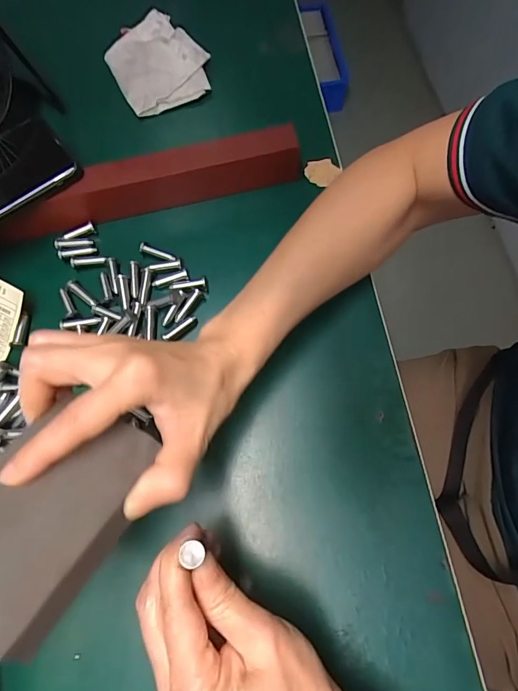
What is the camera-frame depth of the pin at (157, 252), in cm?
33.1
